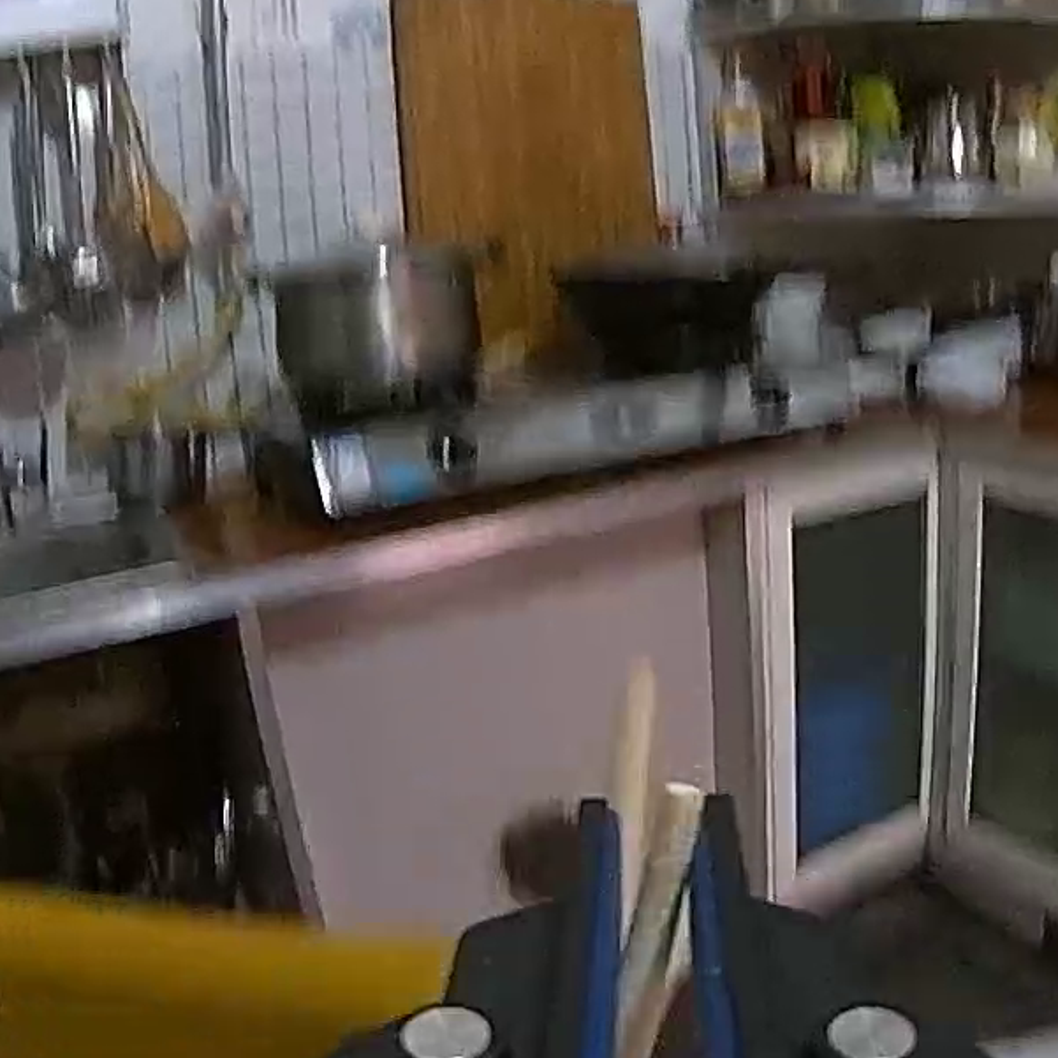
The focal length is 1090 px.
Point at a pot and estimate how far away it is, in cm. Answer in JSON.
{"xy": [377, 328], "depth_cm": 117.4}
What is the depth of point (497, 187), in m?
1.59
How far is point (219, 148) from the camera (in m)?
1.36
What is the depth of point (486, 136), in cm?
156.8
